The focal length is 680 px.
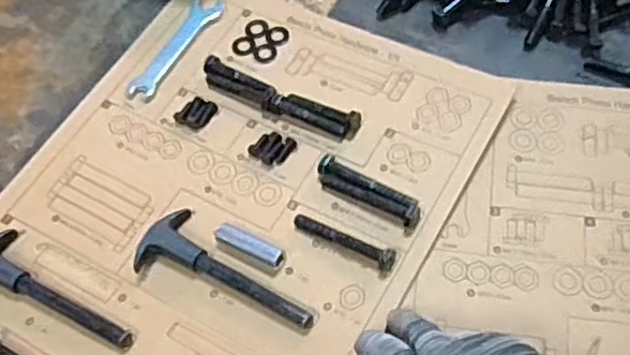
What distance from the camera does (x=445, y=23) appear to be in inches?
22.31

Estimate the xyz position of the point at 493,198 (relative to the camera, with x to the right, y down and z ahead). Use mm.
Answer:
(128, 16, 478)

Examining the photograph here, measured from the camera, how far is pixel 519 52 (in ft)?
1.840

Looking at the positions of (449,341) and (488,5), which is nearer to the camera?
(449,341)

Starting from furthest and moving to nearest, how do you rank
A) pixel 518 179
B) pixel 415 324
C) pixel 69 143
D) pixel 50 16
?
pixel 50 16
pixel 69 143
pixel 518 179
pixel 415 324

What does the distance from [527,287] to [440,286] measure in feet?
0.191

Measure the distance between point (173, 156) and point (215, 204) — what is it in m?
0.056

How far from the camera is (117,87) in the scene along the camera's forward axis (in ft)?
1.840

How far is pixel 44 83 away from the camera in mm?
575

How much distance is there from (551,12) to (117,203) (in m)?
0.375

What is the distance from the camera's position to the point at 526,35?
562mm

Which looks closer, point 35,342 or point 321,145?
point 35,342

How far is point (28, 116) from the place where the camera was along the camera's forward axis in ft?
1.827

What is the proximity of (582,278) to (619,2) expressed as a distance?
0.267 m

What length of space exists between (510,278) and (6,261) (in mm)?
349

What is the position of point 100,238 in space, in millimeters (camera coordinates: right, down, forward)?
(-153, 45, 490)

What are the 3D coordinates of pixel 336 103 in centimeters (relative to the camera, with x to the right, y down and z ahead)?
(1.8, -5.6, 52.8)

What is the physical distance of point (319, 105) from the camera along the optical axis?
519 mm

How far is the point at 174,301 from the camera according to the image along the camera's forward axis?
18.08 inches

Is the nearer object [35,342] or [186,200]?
[35,342]

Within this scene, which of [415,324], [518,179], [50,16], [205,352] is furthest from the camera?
[50,16]

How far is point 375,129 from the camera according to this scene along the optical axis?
510mm

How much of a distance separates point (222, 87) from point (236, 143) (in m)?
0.051
